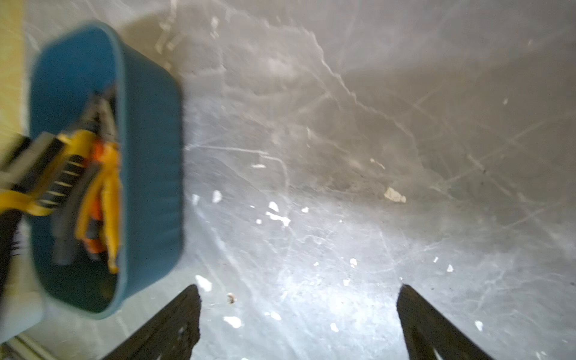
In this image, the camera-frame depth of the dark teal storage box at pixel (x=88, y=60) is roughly 22.0 cm.
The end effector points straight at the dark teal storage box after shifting 22.6 cm to the left and 9.9 cm up.
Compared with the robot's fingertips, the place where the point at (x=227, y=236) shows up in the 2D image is higher.
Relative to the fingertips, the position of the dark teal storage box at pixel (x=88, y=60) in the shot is higher.
